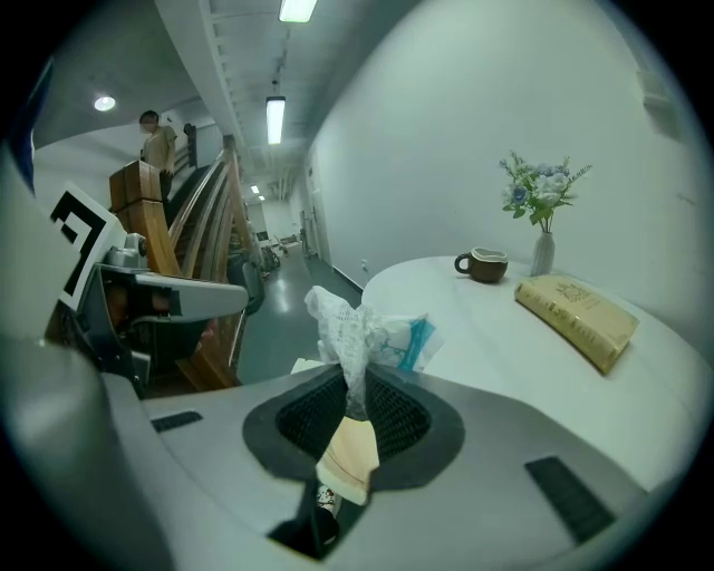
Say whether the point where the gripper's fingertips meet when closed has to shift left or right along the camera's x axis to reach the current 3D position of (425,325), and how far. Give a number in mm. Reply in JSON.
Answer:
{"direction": "right", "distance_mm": 50}

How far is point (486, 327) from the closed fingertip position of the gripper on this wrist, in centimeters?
24.5

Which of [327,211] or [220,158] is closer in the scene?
[220,158]

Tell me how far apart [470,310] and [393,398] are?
27.3 centimetres

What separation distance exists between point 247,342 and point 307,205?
3.029 meters

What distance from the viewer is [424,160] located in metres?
0.689

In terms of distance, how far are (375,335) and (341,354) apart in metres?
0.024

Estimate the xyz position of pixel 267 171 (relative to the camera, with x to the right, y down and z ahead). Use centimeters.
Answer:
(-198.7, -248.9, 305.7)

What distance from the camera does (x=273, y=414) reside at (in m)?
0.050

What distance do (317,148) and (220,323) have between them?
253.3 centimetres

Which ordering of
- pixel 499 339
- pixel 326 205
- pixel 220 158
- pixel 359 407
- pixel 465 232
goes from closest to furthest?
pixel 359 407 < pixel 499 339 < pixel 465 232 < pixel 220 158 < pixel 326 205

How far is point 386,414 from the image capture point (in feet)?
0.258

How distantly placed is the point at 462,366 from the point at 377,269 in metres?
1.275

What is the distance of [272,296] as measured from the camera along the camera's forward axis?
2155mm

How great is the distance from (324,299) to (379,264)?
1.289 metres

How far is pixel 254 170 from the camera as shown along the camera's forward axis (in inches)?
115.28

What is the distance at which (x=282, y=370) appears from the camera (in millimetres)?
1051

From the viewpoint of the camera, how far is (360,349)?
102mm

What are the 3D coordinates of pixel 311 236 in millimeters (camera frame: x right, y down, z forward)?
(-1012, -1045, 3607)

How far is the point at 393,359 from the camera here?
101mm

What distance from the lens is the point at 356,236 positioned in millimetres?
1651

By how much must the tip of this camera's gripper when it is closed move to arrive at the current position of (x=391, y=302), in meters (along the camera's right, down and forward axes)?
(0.074, -0.015, 0.226)

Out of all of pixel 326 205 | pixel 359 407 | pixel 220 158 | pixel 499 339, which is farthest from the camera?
pixel 326 205

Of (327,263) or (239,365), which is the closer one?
(239,365)

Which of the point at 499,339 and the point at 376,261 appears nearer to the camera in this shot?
the point at 499,339

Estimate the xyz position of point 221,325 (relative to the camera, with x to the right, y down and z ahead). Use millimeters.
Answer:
(-1017, 308, 1046)

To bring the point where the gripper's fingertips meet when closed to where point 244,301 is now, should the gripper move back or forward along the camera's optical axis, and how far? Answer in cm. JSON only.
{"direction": "forward", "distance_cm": 4.3}
